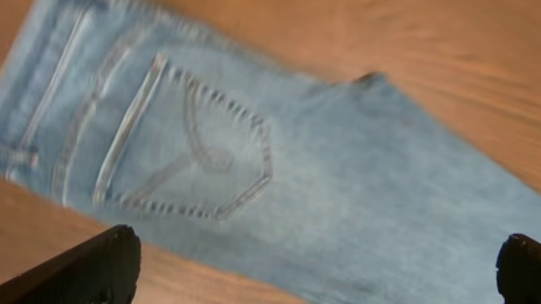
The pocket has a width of 0.147 m.
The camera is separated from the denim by 0.399 m.
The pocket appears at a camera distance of 0.375 m.
